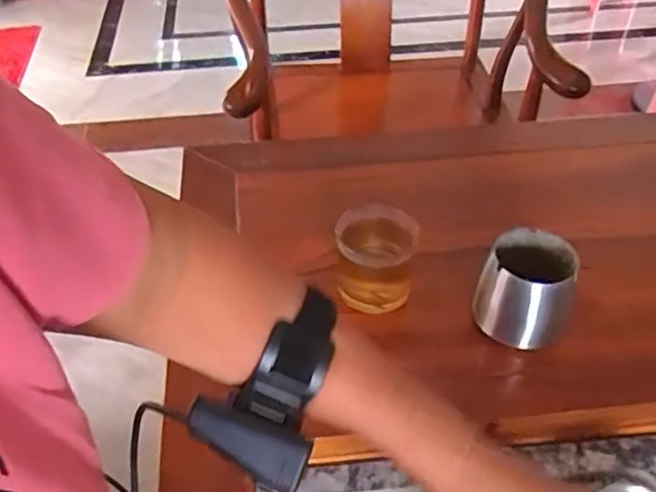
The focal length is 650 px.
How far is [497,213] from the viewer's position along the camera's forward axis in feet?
2.458

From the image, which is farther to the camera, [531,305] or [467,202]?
[467,202]

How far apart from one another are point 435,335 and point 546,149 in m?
0.346

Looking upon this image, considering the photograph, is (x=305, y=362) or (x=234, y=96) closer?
(x=305, y=362)

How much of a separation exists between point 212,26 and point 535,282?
242.5 cm

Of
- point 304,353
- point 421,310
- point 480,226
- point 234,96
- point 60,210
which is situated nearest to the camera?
point 60,210

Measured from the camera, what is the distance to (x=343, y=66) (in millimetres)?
1581

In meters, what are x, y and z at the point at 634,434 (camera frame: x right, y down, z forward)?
(0.274, 0.168, 0.587)

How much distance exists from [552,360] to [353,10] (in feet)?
3.745

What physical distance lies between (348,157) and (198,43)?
81.86 inches

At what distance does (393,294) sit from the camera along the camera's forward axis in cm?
65.2

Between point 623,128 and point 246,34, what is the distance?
63.6cm

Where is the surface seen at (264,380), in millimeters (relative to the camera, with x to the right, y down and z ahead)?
(-35, 73, 354)

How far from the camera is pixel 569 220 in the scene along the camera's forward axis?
746mm

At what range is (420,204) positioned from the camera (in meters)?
0.764

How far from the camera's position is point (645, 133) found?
2.909ft

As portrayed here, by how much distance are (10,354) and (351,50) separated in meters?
1.459

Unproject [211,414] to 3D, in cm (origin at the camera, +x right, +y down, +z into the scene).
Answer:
(-6.3, 9.2, 35.1)

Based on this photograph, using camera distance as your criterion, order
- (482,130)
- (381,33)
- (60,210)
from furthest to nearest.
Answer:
(381,33) > (482,130) > (60,210)

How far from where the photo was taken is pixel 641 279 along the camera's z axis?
68.1 cm

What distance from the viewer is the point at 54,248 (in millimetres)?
230

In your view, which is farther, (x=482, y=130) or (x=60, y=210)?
(x=482, y=130)

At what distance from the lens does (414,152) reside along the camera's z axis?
33.28 inches
